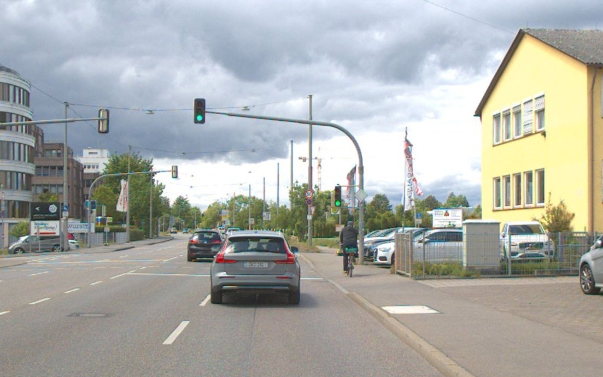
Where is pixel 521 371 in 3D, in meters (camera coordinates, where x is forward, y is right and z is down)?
(9.24, 2.31, 1.83)

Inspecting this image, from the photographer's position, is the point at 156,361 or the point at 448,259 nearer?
the point at 156,361

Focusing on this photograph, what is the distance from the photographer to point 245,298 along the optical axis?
17.3 meters

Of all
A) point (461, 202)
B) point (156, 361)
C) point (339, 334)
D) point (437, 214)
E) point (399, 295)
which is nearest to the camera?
point (156, 361)

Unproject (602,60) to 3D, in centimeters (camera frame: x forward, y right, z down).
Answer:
(3759, 1264, -513)

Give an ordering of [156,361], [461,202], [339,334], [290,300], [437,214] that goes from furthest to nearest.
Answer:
1. [437,214]
2. [461,202]
3. [290,300]
4. [339,334]
5. [156,361]

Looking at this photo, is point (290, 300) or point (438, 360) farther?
point (290, 300)

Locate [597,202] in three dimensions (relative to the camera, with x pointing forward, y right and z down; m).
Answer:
(36.44, 12.12, 0.56)

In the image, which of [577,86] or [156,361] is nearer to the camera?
[156,361]

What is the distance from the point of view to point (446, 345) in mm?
11259

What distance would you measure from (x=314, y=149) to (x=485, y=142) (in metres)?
16.5

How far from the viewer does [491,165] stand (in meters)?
48.9

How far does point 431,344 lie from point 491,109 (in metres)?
39.0

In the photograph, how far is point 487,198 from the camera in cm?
4975

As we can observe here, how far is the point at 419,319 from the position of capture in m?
14.4

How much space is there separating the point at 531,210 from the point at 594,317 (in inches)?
1153

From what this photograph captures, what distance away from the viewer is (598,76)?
36.1 meters

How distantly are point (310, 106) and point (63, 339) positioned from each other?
2031 inches

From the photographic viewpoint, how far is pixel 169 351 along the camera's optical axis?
11488 mm

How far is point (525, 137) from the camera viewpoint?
44.0 metres

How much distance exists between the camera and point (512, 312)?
15708 mm

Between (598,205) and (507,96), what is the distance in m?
12.3

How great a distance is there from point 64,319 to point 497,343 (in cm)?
772
